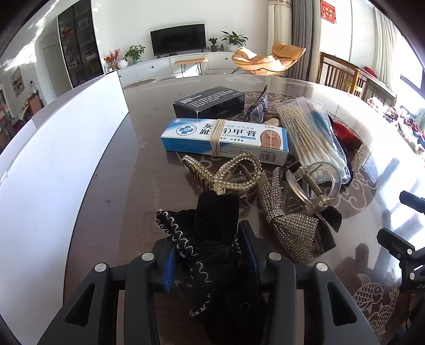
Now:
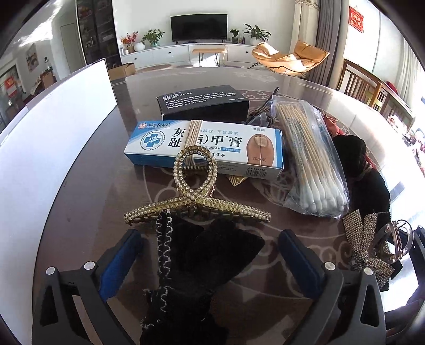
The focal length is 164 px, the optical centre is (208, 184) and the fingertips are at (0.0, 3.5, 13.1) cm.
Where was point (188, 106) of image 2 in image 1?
[210, 104]
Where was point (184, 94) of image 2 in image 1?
[196, 96]
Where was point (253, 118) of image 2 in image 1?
[252, 110]
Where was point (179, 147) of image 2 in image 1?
[208, 134]
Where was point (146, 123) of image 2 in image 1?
[181, 119]
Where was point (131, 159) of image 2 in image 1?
[165, 144]
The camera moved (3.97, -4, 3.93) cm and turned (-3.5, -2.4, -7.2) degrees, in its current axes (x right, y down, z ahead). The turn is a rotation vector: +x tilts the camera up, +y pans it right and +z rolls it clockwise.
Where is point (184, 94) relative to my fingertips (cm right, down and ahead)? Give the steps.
Match in image 1: (196, 96)
Lens distortion: too large to triangulate
Depth by eye ≈ 18.3 cm
Right of the camera ≈ -3.1 cm
Down from the camera ≈ -11.4 cm
Offset = (right, down, depth) - fingertips = (-3.1, -11.4, 18.3) - (0.0, 3.5, 13.1) = (-3.1, -14.9, 5.2) cm
If I closed now, would that point be between the fingertips? no
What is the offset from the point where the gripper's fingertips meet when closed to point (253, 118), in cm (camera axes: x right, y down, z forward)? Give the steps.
Match in image 1: (252, 110)
Lens distortion: too large to triangulate
Depth by eye ≈ 16.4 cm
Right of the camera ≈ 4.9 cm
Down from the camera ≈ -7.2 cm
Offset = (right, down, depth) - fingertips = (4.9, -7.2, 16.4) - (0.0, 3.5, 13.1) = (4.9, -10.7, 3.3) cm
If I closed now, would that point be between the fingertips? no
